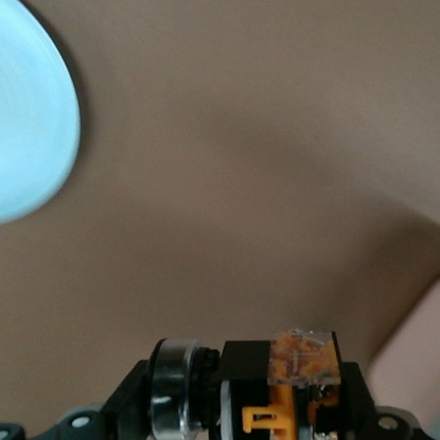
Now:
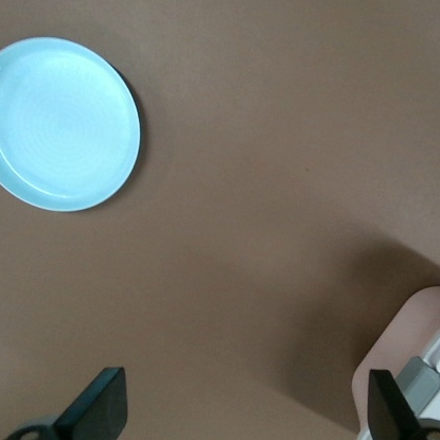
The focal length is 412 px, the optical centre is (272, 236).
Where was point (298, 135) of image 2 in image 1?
[305, 89]
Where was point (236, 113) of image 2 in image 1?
[217, 62]
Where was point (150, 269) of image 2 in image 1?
[116, 280]
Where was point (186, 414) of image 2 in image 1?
hidden
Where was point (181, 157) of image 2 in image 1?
[142, 130]
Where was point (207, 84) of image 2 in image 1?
[169, 18]
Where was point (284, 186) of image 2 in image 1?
[287, 160]
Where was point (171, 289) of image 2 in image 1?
[148, 300]
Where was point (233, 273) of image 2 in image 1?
[226, 273]
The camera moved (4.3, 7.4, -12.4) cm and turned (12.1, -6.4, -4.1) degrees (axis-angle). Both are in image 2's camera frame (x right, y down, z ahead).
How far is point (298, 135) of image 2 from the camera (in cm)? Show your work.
In image 1: (305, 89)
Lens distortion: small
With the camera's turn undone = (305, 89) rotated by (-12.1, 6.4, 4.1) degrees = (356, 184)
Parallax in x = 356 - 298 = 58 px
Pixels from centre = 356 - 272 = 84 px
Depth = (focal length * move right - pixels from centre * move ahead) / parallax = (412 * 4.3 - 84 * (-12.4)) / 58 = (1771.6 - (-1041.6)) / 58 = 2813.2 / 58 = 48.5 cm
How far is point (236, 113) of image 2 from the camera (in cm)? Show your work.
In image 1: (217, 62)
Lens distortion: small
With the camera's turn undone = (217, 62) rotated by (-12.1, 6.4, 4.1) degrees = (274, 157)
Parallax in y = 157 - 113 = 44 px
Pixels from centre = 157 - 236 = -79 px
Depth = (focal length * move down - pixels from centre * move ahead) / parallax = (412 * 7.4 - (-79) * (-12.4)) / 44 = (3048.8 - 979.6) / 44 = 2069.2 / 44 = 47.0 cm
